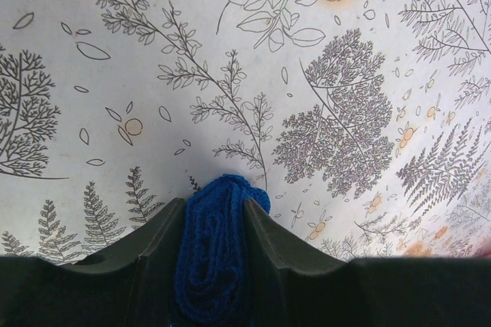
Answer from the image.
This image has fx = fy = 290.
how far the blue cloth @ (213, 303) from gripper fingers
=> Around 4.7 cm, I'd say.
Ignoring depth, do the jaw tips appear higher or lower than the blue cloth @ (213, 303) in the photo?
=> In the photo, the jaw tips appear higher than the blue cloth @ (213, 303).
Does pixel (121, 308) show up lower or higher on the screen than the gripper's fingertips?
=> Pixel (121, 308) is lower in the image.
